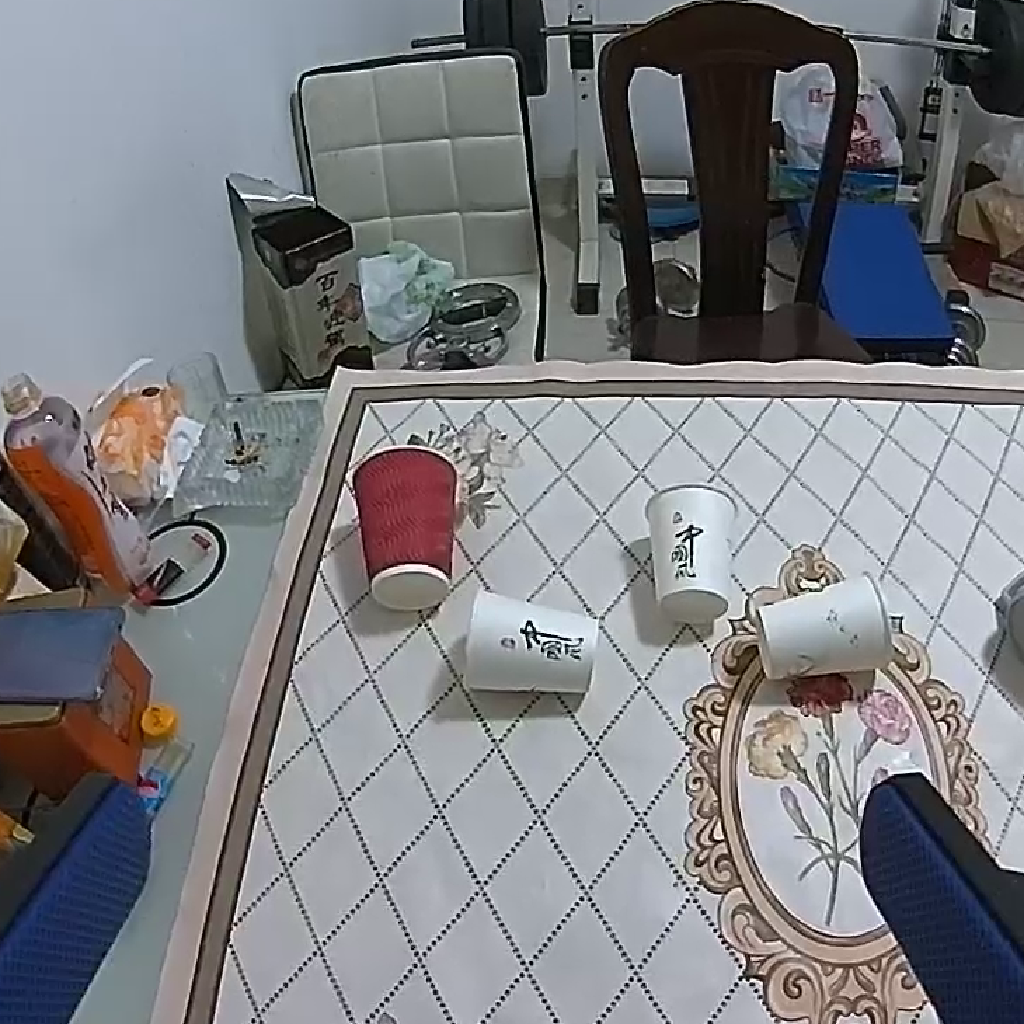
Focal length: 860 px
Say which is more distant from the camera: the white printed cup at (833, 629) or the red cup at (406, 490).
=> red cup
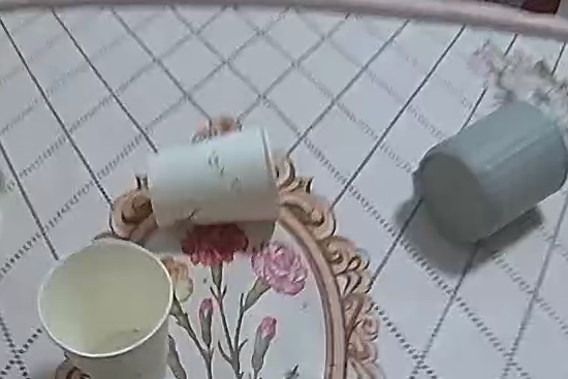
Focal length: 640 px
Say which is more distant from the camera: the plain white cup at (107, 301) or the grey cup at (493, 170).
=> grey cup
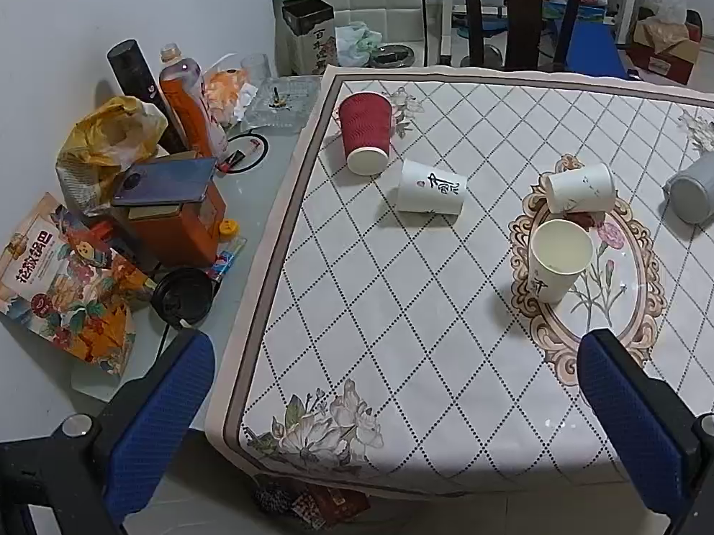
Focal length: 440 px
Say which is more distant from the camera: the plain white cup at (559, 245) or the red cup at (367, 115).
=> red cup
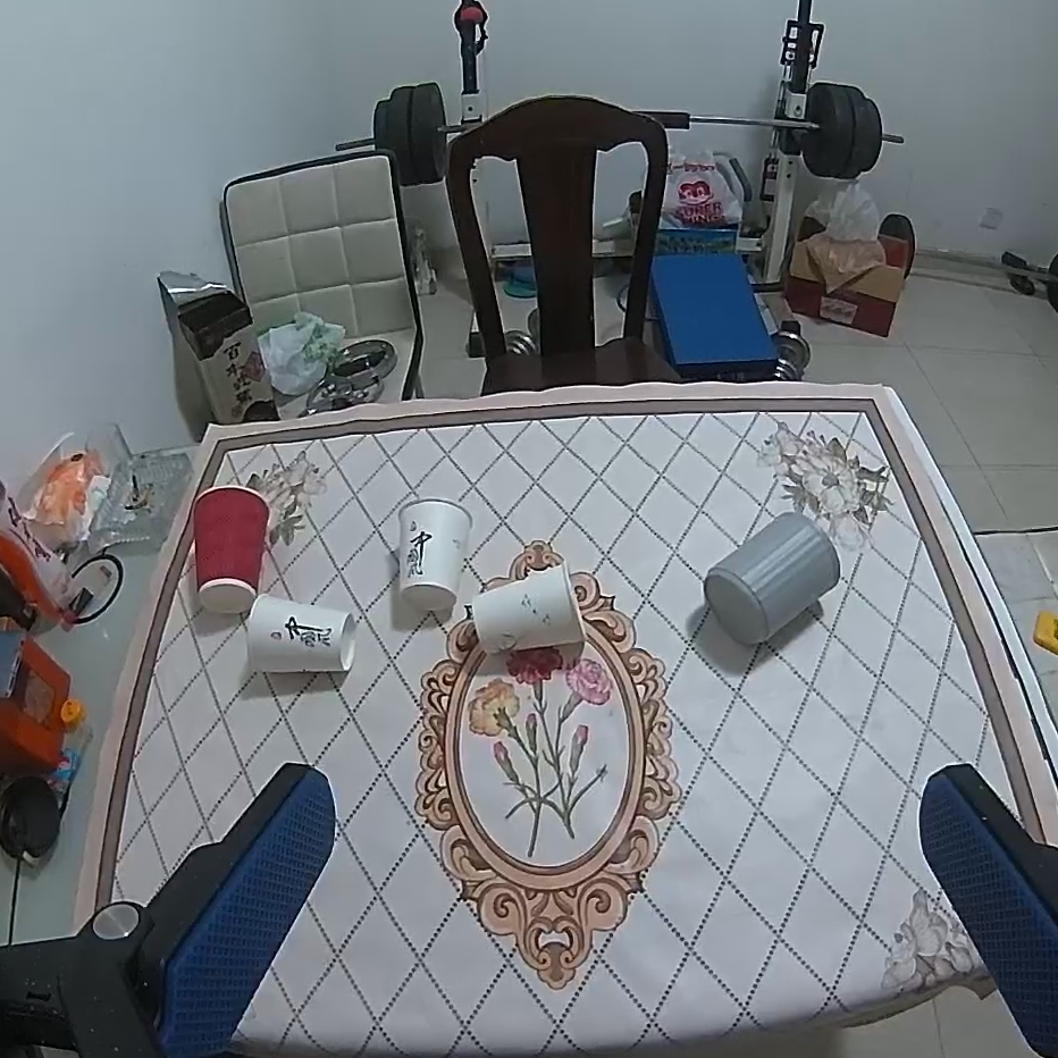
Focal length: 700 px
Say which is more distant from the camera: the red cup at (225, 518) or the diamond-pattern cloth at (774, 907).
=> red cup
